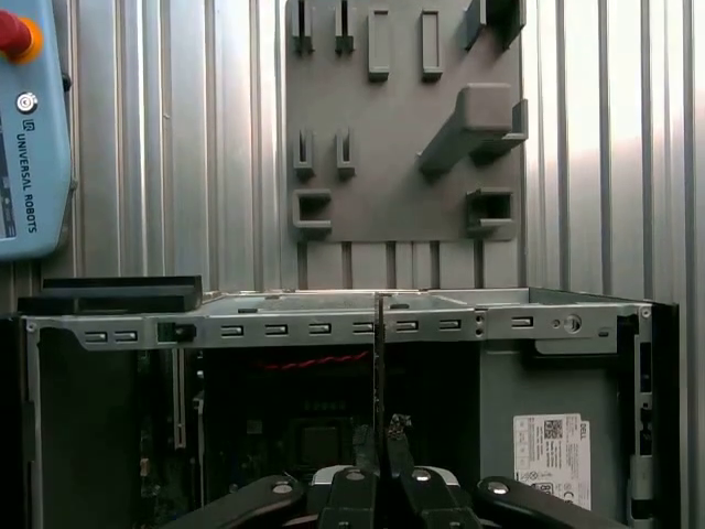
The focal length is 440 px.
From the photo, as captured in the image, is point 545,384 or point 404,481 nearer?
point 404,481

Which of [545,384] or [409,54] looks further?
[409,54]

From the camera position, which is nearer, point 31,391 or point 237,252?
point 31,391

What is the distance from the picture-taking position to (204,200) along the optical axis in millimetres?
385

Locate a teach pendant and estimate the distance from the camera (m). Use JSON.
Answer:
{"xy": [33, 131], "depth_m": 0.343}

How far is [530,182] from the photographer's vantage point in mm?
391

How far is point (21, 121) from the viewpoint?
0.342 meters

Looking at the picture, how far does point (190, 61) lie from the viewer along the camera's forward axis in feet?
1.259

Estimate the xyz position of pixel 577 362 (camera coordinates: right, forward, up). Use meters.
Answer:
(0.119, 0.228, -0.048)

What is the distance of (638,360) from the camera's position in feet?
0.754

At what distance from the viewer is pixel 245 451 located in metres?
0.376

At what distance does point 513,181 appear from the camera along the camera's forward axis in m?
0.388

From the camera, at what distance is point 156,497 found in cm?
37.3

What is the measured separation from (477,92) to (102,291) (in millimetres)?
240

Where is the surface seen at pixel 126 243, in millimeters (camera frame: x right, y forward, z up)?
(-199, 385, 24)

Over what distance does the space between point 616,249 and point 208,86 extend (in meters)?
0.394

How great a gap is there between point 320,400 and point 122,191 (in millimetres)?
253

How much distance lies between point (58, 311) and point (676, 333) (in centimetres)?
32.6
